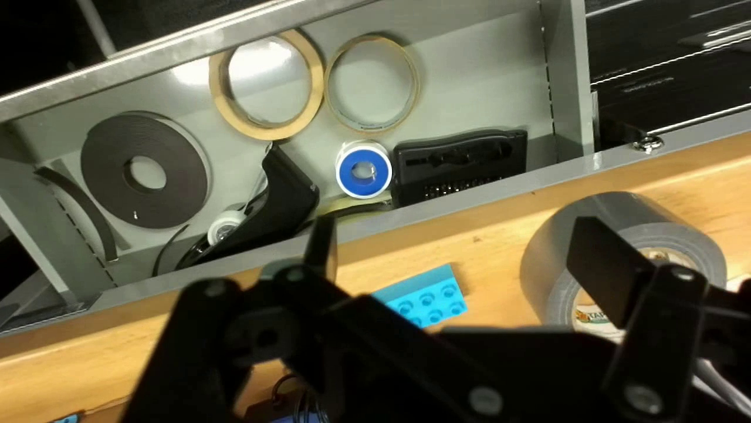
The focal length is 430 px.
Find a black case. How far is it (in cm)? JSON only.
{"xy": [460, 164], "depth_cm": 41.0}
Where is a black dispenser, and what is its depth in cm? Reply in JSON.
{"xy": [264, 206], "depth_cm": 39.6}
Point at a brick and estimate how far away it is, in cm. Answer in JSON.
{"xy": [427, 296], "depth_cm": 30.0}
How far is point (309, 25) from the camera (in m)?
0.37
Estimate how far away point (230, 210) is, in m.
0.44
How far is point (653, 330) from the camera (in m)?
0.09
